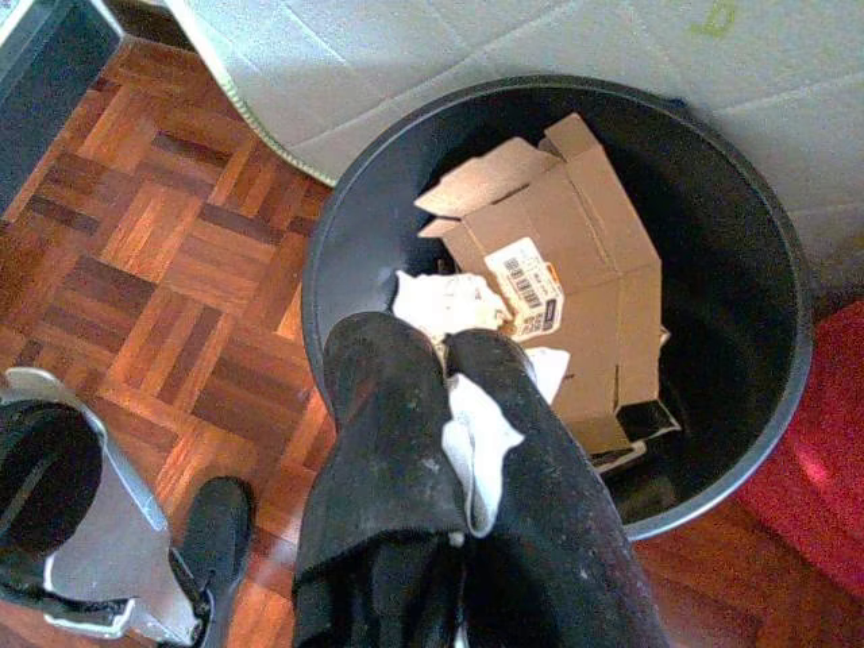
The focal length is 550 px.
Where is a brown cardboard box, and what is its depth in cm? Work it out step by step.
Location: (556, 195)
Endpoints: (484, 155), (658, 382)
Size in the image = √((658 - 484)² + (382 - 155)²) = 286 px
True size ≈ 19.4 cm
Depth = focal length × true size / size in the image = 550 × 19.4 / 286 = 37.3 cm
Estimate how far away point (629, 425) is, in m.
0.38
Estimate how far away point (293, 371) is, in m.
0.67
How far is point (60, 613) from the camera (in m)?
0.33
